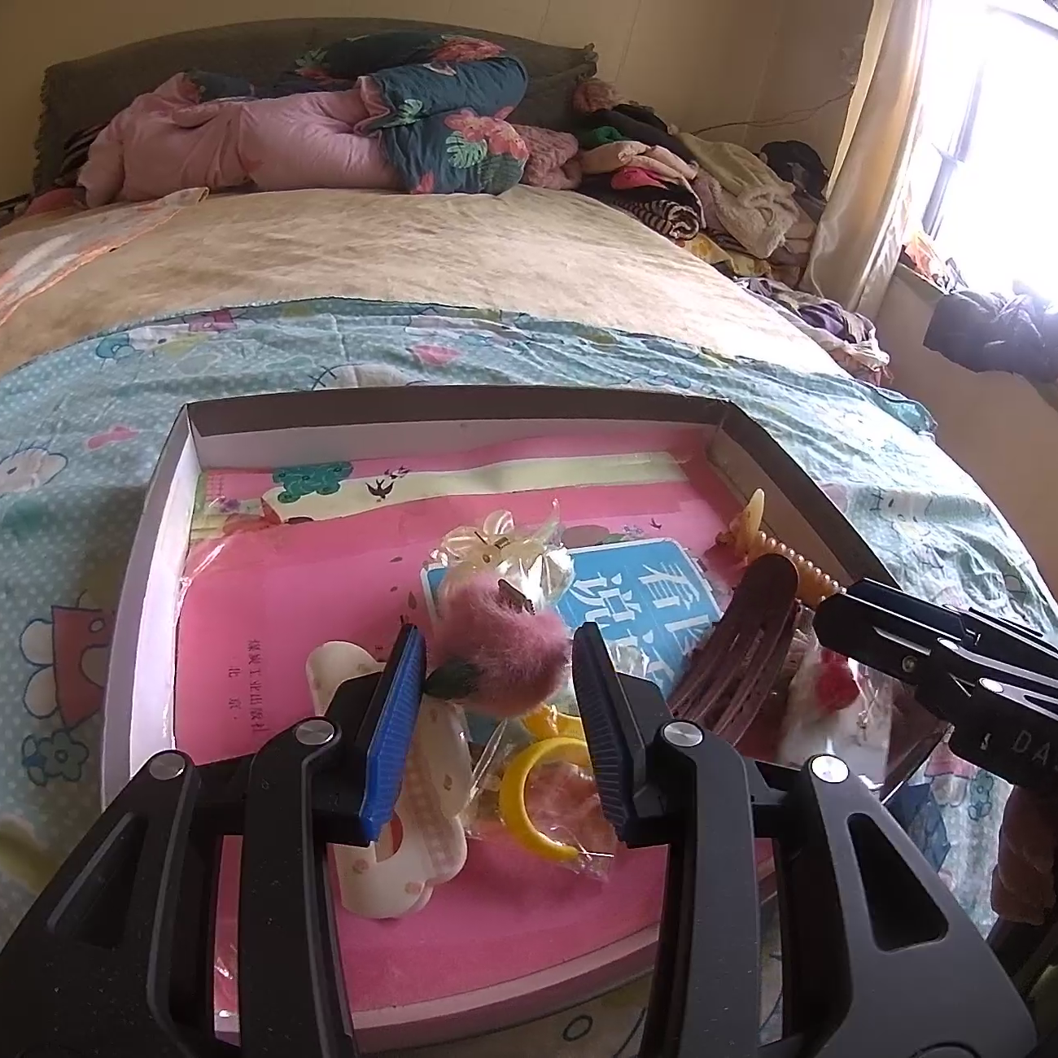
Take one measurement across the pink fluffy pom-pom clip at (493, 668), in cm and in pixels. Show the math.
Real span ~ 3.2 cm
Endpoints: (480, 711), (518, 591)
Span in pixels = sqrt((518 - 480)**2 + (711 - 591)**2) = 126 px
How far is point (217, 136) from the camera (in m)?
0.704
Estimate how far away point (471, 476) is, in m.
0.234
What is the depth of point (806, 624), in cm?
17.8
